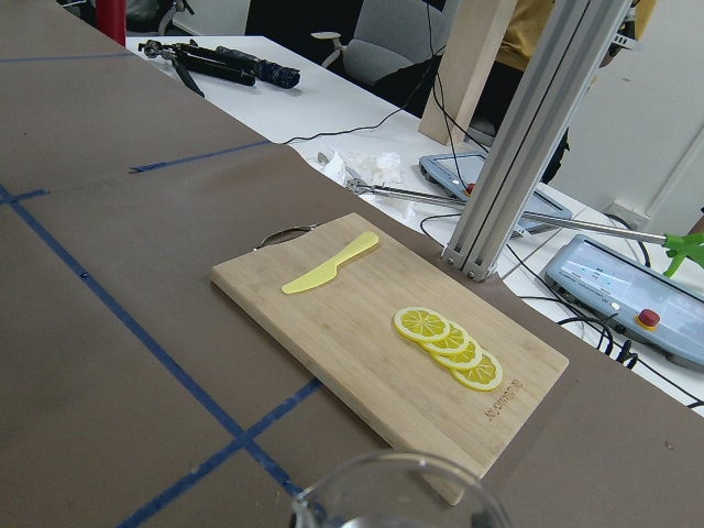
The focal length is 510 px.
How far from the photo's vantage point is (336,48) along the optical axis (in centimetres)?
248.6

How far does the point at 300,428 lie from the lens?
43.2 cm

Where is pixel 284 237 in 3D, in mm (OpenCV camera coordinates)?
(-88, -32, 645)

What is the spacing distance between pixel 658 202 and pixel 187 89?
2081 mm

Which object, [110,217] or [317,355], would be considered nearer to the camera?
[317,355]

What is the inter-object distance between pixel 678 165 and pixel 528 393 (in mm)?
2085

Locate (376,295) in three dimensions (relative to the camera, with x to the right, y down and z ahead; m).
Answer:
(0.026, 0.037, 0.569)

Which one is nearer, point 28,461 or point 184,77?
point 28,461

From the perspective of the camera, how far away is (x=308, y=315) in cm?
51.8

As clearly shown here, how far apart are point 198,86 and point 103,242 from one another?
0.80 meters

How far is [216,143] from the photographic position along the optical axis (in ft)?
2.63

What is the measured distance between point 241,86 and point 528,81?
0.94 metres

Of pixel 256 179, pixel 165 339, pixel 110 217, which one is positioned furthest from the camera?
pixel 256 179

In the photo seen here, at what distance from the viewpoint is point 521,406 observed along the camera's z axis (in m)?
0.49

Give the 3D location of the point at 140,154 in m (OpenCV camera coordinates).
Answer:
(-0.302, -0.153, 0.722)

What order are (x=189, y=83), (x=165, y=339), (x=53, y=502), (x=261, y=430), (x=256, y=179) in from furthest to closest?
(x=189, y=83), (x=256, y=179), (x=165, y=339), (x=261, y=430), (x=53, y=502)

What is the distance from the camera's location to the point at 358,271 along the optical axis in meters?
0.59

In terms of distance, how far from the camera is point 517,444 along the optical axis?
18.66 inches

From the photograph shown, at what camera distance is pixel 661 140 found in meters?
2.14

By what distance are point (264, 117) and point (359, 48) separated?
58.10 inches

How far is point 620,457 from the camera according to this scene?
493 mm

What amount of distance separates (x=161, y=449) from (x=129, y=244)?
260 mm

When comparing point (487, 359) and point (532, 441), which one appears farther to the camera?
point (487, 359)
